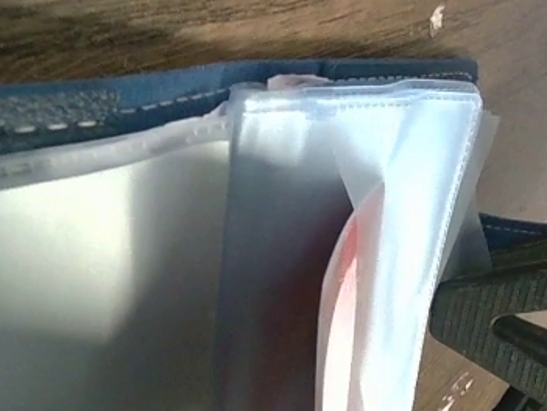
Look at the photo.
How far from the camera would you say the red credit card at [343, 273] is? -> 11.1 cm
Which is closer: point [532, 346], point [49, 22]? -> point [49, 22]
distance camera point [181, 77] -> 7.7 cm
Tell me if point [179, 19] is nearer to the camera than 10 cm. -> yes
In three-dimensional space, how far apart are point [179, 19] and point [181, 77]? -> 0.7 cm
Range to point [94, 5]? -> 6.6 cm
